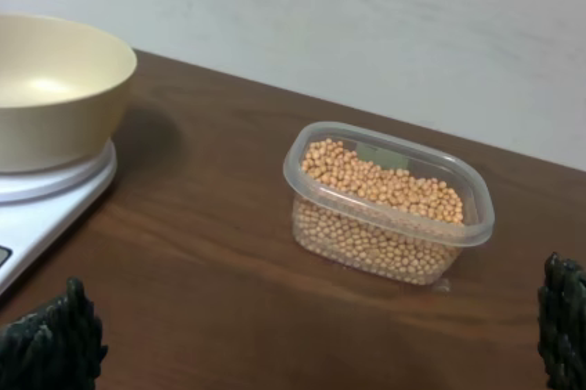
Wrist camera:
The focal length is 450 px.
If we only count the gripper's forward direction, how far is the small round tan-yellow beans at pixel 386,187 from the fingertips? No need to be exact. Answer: 0.26 m
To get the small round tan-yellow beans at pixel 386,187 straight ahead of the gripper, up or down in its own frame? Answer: down
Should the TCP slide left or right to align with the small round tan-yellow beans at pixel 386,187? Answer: right
